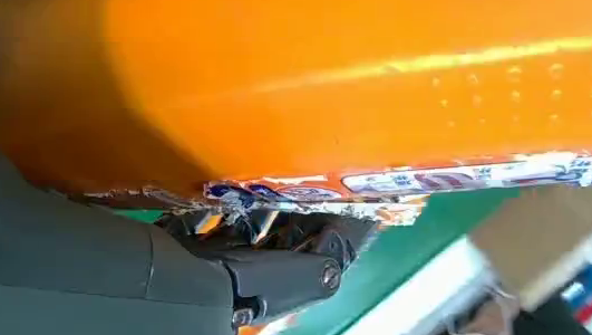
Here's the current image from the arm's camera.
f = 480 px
Query: How far is pixel x=522, y=326 located from pixel x=527, y=228 (cm)?
Result: 78.7
Query: Tell which is farther away: pixel x=522, y=326 or pixel x=526, y=262.
Result: pixel x=522, y=326
Query: Answer this for the image: pixel x=501, y=218 closer to the camera than pixel x=406, y=235? Reply YES or NO.
Result: NO
Query: If I drew a straight line from pixel x=406, y=235 to pixel x=526, y=262, how long would it be (cm)?
Result: 23.4
Query: Depth of pixel x=527, y=228 from the viewer (cm)?
Result: 75.3
